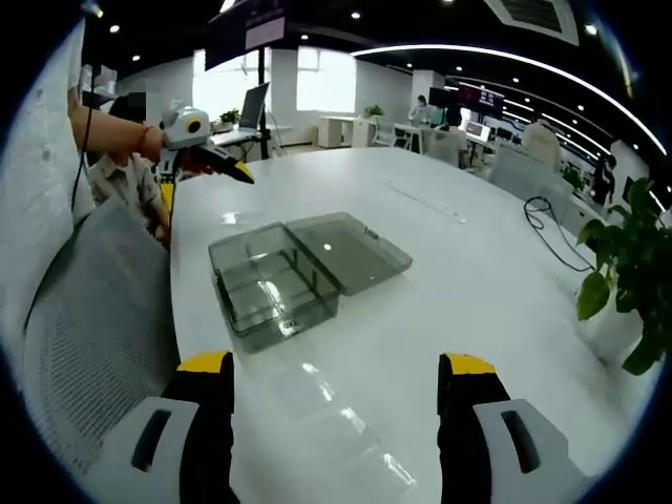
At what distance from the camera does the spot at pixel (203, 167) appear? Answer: Approximately 334 millimeters.
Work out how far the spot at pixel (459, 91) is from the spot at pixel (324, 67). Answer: Roughly 3654 millimeters in a straight line.
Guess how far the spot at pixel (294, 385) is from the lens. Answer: 181 millimeters from the camera.
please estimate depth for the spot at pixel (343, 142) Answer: Maybe 4524 millimeters.
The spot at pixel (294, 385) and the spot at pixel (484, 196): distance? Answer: Roughly 798 millimeters in a straight line.
